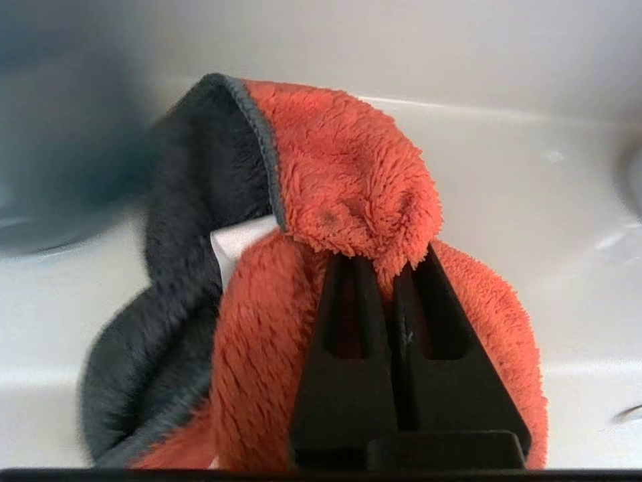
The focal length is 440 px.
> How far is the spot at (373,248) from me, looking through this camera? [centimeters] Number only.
12.2
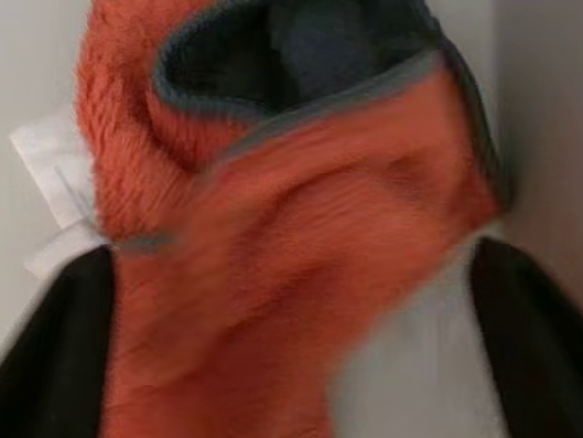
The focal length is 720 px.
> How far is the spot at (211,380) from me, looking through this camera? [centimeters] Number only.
15.4
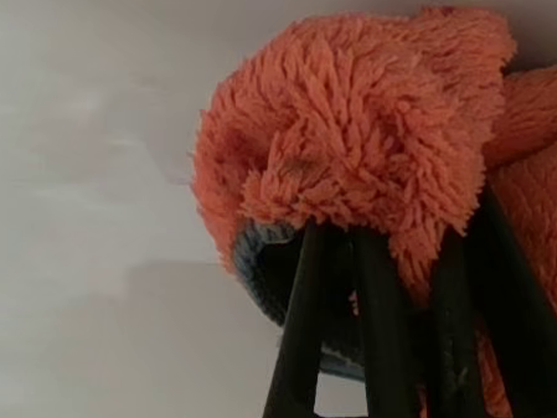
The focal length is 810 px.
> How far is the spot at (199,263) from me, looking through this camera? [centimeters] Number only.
17.8
